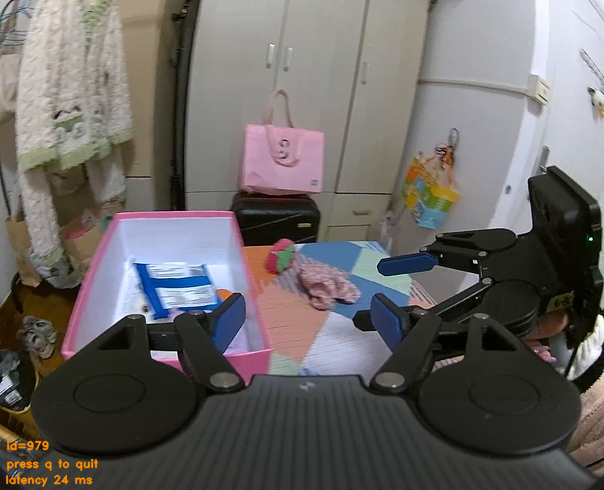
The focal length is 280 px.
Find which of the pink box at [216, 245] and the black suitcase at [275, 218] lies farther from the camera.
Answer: Of the pink box at [216, 245] and the black suitcase at [275, 218], the more remote from the camera is the black suitcase.
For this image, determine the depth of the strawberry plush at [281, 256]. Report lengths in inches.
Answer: From the lens, the strawberry plush at [281, 256] is about 19.6 inches away.
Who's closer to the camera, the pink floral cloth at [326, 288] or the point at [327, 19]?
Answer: Between the pink floral cloth at [326, 288] and the point at [327, 19], the one more in the foreground is the pink floral cloth at [326, 288].
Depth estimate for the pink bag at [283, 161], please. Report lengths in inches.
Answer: The estimated depth of the pink bag at [283, 161] from the camera is 41.8 inches.
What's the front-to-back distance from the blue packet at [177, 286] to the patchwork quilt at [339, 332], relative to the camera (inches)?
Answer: How much farther the patchwork quilt at [339, 332] is than the blue packet at [177, 286] from the camera: 3.1 inches.
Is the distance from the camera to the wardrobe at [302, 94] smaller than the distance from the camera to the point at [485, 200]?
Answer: No
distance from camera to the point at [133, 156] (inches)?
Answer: The depth of the point at [133, 156] is 41.7 inches.
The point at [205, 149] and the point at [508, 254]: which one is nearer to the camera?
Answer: Checking the point at [205, 149] against the point at [508, 254], the one with less depth is the point at [508, 254].
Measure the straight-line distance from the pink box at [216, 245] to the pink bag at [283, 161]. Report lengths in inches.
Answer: The distance separating the pink box at [216, 245] and the pink bag at [283, 161] is roughly 26.1 inches.
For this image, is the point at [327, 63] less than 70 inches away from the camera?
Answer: Yes
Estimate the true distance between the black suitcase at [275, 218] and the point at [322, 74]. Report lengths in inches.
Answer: The real-world distance between the black suitcase at [275, 218] and the point at [322, 74] is approximately 24.8 inches.
